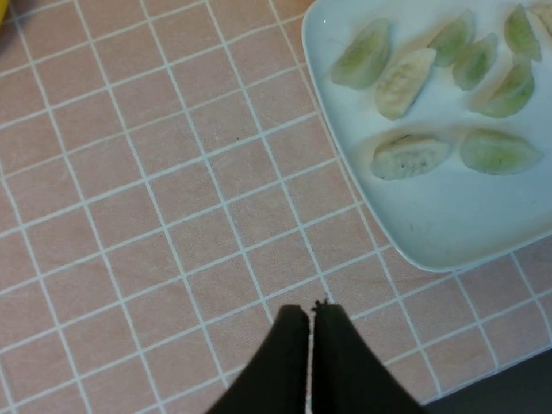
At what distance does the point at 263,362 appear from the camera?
88 mm

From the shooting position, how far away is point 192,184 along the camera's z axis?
0.399 metres

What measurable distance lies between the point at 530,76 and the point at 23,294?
0.410 m

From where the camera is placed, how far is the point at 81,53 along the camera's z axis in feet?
1.354

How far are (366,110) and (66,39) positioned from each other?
0.783 feet

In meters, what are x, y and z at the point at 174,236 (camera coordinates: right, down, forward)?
(-0.076, 0.022, 0.393)

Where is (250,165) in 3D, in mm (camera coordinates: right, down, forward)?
(-19, -32, 401)

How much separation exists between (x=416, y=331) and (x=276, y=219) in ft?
0.441

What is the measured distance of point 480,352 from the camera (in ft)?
1.255

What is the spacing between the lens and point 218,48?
0.415m

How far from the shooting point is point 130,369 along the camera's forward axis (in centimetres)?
37.9

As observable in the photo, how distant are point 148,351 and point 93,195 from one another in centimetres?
12.3

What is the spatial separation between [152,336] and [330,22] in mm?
272

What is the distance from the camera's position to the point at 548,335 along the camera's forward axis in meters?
0.385

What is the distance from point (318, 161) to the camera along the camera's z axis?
1.320 ft

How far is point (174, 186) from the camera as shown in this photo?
1.308 feet

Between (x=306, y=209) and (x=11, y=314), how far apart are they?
22.7 centimetres

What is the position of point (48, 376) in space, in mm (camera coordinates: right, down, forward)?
(-162, 121, 378)
